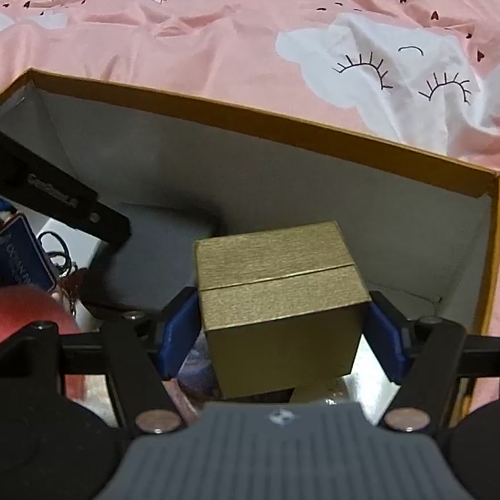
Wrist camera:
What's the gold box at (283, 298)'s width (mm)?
Looks like 54 millimeters.

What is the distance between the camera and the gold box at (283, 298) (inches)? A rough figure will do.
Somewhere near 5 inches.

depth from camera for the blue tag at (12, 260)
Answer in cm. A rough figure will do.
20 centimeters or so.

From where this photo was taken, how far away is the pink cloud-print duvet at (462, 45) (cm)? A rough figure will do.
Roughly 39 centimeters.

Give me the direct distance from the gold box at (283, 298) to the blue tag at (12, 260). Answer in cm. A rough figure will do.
approx 16 centimeters

